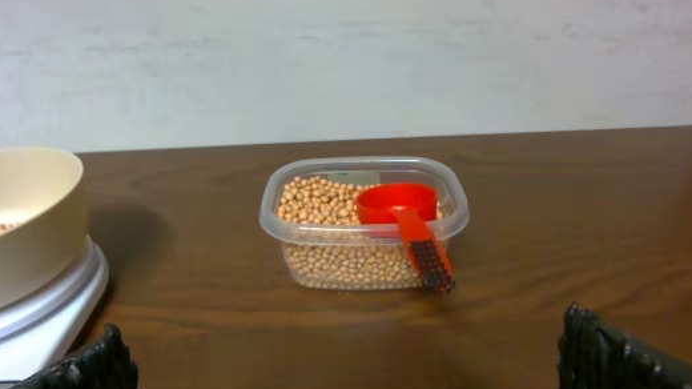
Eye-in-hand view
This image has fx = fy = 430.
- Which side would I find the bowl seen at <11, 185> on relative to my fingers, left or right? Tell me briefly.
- My answer: left.
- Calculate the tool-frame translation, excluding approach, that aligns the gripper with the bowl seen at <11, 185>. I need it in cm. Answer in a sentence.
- To center the bowl seen at <11, 185> on the tool axis, the gripper moves 28.3 cm to the left and 6.6 cm down.
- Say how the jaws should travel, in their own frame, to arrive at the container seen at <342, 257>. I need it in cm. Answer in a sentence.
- The fingertips will meet the container seen at <342, 257> after a gripper-frame move of 0.5 cm to the right, 9.6 cm down and 20.7 cm forward.
